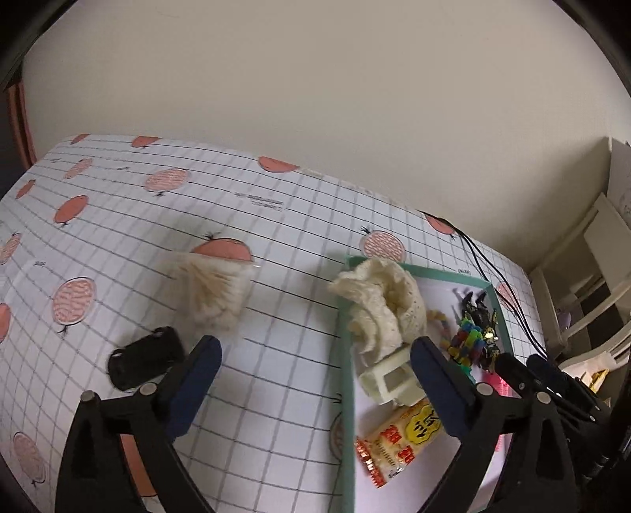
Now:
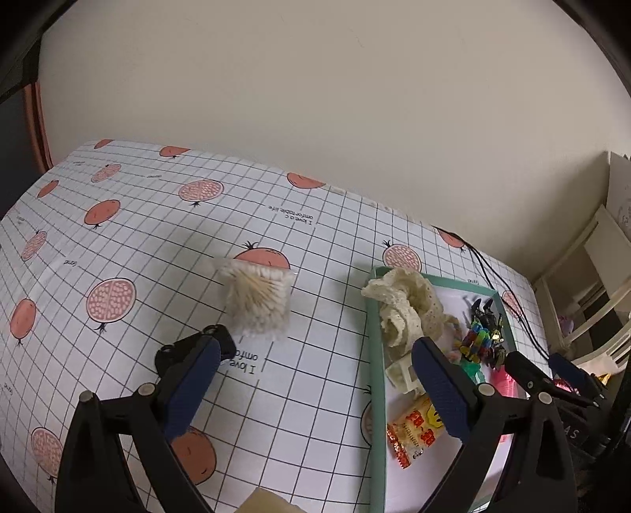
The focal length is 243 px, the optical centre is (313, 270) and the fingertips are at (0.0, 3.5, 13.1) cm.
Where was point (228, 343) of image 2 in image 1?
[177, 347]
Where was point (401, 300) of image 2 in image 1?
[373, 298]
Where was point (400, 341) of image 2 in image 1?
[373, 346]
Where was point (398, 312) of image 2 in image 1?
[368, 313]
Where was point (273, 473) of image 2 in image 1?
[232, 488]
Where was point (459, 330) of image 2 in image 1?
[447, 329]
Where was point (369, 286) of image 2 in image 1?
[339, 280]
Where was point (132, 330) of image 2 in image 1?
[91, 333]
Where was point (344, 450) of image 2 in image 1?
[309, 466]
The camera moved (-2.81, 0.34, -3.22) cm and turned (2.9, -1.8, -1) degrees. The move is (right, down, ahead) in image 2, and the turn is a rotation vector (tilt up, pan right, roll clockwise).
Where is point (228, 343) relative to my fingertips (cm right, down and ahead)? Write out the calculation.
In image 1: (177, 347)
Lens distortion: too large to triangulate
Depth by eye ≈ 18.9 cm
Right of the camera ≈ -7.2 cm
Down from the camera ≈ 6.2 cm
From the fingertips = (right, down, depth) − fingertips = (-7.2, 6.2, 18.9) − (0.0, 3.5, 13.1) = (-7.2, 2.7, 5.8) cm
Would closing now pinch that exact spot? no
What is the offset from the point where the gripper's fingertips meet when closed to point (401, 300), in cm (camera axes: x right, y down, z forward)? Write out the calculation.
In image 1: (373, 298)
Lens distortion: too large to triangulate
Depth by eye ≈ 19.6 cm
Right of the camera ≈ 7.4 cm
Down from the camera ≈ 2.5 cm
From the fingertips = (right, down, depth) − fingertips = (7.4, 2.5, 19.6) − (0.0, 3.5, 13.1) = (7.4, -1.0, 6.5) cm
Would closing now pinch that exact spot? no
